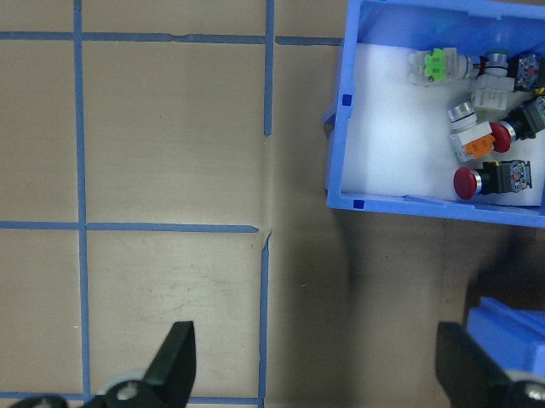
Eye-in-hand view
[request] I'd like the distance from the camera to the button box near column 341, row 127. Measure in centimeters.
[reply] 37.1
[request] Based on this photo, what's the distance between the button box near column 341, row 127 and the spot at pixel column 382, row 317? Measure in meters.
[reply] 0.278
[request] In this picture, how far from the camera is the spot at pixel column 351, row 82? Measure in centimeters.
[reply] 36.9
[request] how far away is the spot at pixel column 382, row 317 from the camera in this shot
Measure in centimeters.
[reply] 51.9
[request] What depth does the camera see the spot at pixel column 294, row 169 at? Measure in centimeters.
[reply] 50.1
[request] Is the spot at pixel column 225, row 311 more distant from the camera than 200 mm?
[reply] Yep.
